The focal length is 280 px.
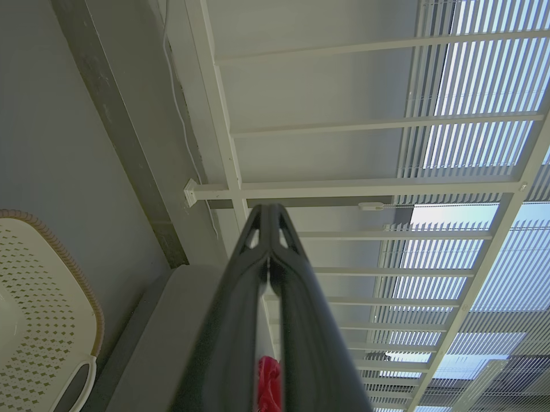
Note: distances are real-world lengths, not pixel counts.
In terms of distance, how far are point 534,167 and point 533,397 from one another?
231.1 cm

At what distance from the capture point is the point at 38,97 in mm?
456

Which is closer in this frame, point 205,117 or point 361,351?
point 205,117

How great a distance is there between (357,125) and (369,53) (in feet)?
0.690

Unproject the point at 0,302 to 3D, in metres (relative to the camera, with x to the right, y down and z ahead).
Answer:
(-0.424, 0.151, 0.392)

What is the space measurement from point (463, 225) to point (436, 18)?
2.301 ft

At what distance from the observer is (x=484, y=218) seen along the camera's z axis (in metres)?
1.012

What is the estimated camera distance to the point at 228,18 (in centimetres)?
78.5

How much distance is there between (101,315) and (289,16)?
2.823 feet

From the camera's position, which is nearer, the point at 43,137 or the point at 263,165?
the point at 43,137

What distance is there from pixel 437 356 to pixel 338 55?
161.3 cm

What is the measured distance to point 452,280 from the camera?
118.2 centimetres

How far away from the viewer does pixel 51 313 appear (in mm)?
423

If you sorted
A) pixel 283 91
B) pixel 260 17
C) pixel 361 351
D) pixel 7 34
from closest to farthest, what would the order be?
pixel 7 34
pixel 260 17
pixel 283 91
pixel 361 351

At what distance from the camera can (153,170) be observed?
2.310ft

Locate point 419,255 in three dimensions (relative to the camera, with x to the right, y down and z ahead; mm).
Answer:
(565, 193, 1121)

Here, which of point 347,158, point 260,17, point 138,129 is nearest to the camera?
point 138,129

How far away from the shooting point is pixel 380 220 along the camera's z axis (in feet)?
3.636

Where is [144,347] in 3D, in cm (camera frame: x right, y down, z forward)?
(-27.4, 29.8, 56.9)

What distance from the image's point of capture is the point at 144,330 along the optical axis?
0.604 metres

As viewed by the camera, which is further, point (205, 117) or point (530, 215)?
point (530, 215)

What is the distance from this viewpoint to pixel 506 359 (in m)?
1.759

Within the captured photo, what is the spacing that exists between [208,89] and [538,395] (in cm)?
301.6
